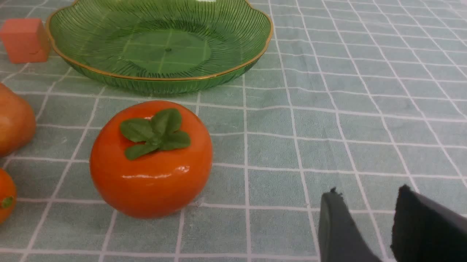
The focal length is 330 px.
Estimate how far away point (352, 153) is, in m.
0.303
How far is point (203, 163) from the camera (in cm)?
22.1
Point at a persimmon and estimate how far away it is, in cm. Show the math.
Position in the image: (151, 163)
Edges: (95, 184), (209, 134)
Size in the image = √((209 − 95)² + (184 − 134)²) = 124 px
Real size ≈ 8.1 cm
Depth = focal length × real size ÷ size in the image = 330 × 8.1 ÷ 124 = 21.6 cm
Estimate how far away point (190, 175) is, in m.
0.210
